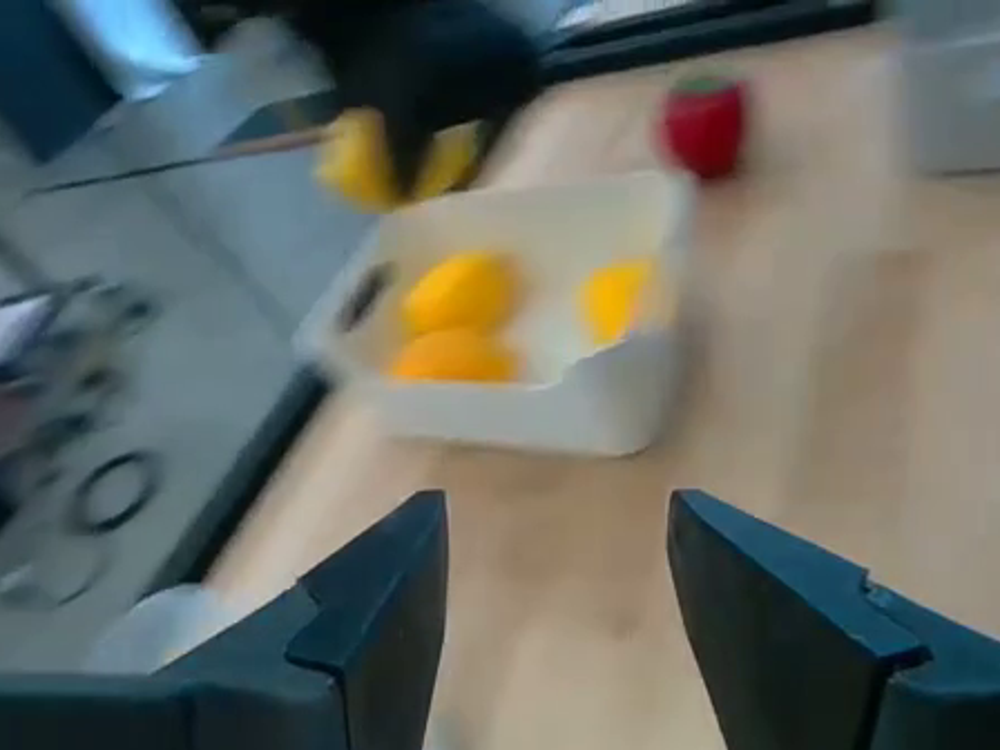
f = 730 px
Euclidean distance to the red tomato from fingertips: 432 millimetres
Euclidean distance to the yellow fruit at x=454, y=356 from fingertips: 291 millimetres
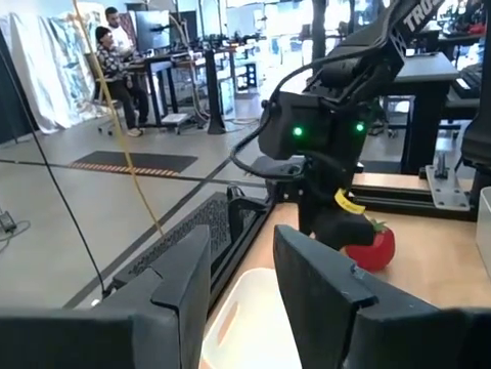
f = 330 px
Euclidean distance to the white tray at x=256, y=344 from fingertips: 319 millimetres
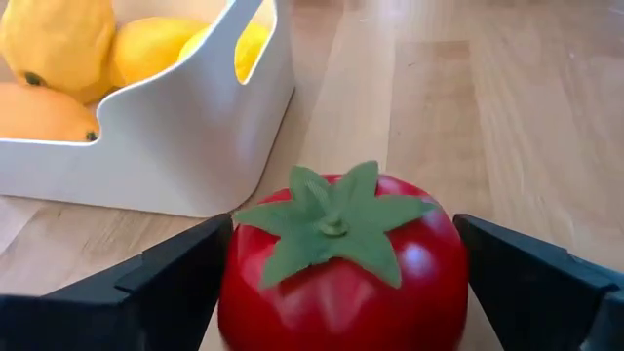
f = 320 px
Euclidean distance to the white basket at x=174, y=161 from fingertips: 69 millimetres
